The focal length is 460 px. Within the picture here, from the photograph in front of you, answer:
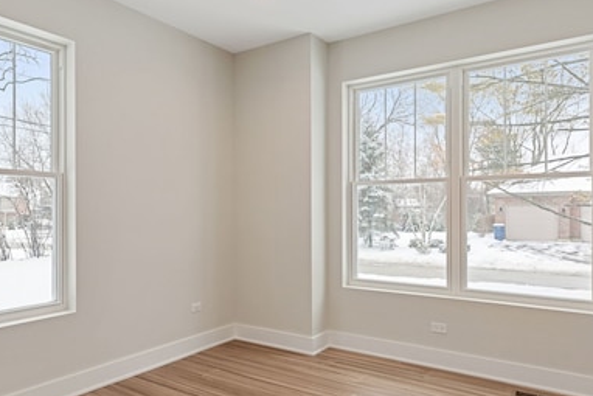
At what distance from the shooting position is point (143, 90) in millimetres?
3677

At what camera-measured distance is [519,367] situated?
11.6ft

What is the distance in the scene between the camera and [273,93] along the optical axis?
4420 millimetres

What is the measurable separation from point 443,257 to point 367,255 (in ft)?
2.25

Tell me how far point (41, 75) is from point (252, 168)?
2056 mm

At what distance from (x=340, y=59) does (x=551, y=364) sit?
3.03 m

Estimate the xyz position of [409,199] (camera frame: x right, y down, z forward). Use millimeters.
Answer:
(975, 22, 4192)

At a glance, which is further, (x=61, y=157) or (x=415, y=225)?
(x=415, y=225)

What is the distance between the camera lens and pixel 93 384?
3.13 meters

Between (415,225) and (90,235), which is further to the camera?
(415,225)

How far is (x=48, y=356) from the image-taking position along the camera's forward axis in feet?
9.44

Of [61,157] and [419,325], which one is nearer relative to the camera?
[61,157]

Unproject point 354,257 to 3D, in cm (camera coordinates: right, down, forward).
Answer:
(53, 57, 441)

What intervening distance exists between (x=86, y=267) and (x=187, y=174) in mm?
1294

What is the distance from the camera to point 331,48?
4495mm

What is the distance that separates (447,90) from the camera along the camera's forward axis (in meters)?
4.05

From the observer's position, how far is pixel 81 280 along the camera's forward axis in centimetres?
312

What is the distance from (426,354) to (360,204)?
1439mm

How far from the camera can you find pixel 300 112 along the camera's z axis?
4266mm

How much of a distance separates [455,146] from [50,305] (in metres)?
3.36

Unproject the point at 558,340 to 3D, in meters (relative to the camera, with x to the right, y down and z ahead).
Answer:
(1.84, 1.02, 3.43)
